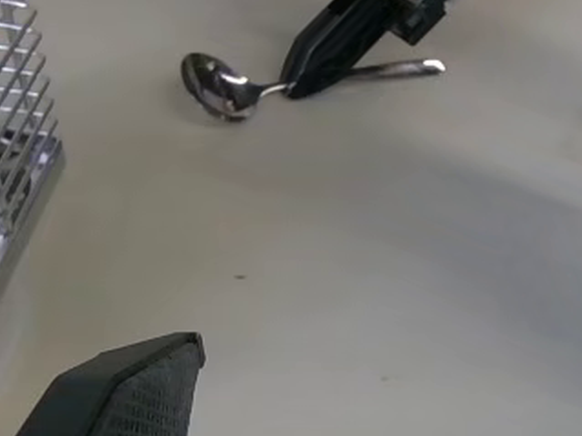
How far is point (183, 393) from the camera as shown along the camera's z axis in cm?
9.8

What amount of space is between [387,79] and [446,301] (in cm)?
18.2

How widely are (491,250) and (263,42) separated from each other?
20.6 centimetres

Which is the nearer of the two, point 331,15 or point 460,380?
point 460,380

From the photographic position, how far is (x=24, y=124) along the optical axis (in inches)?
12.83

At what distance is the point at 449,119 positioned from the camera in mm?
435

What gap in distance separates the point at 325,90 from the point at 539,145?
5.22 inches

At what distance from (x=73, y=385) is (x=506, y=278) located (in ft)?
0.96

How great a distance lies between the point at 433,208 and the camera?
37.5cm

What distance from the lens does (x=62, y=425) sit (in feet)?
0.24

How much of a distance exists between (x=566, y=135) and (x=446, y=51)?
0.337ft

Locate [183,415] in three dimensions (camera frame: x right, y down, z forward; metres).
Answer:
(-0.014, 0.027, 0.097)

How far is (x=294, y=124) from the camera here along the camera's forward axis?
41.4 cm

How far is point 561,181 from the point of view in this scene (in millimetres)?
406

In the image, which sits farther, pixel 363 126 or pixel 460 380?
pixel 363 126

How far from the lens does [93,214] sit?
0.35 metres

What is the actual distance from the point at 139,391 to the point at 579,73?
1.588ft

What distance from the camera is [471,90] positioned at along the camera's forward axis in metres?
0.46

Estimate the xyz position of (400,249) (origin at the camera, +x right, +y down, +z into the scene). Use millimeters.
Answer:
(54, 15, 350)

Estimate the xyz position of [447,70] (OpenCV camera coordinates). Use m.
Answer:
(0.103, -0.097, 0.476)
